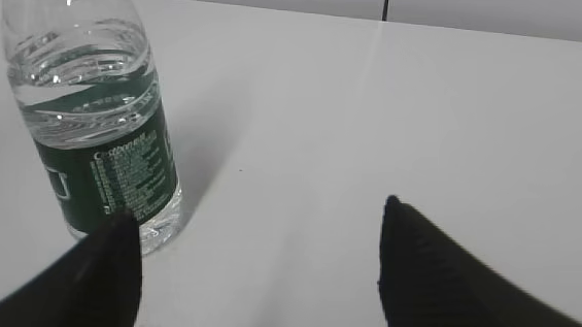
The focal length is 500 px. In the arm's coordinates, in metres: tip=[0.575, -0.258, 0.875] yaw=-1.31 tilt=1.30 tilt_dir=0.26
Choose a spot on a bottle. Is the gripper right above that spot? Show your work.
Bottle: at (97, 105)
Spot straight below the gripper: below the picture
Offset right in the picture ≈ -0.063 m
Offset up in the picture ≈ 0.084 m
Picture right, in the arm's axes = (cos(yaw), sin(yaw)) = (cos(-1.31), sin(-1.31)) = (0.258, -0.966)
Picture up, in the arm's axes = (-sin(yaw), cos(yaw)) = (0.966, 0.258)
Move = offset right × picture right + offset up × picture up = -0.063 × (0.258, -0.966) + 0.084 × (0.966, 0.258) = (0.065, 0.083) m
New position = tip + move = (0.575, -0.258) + (0.065, 0.083) = (0.640, -0.175) m
Length of the move = √(0.065² + 0.083²) = 0.105 m
Lined up (within 0.02 m)? 0.105 ≥ 0.02, so no
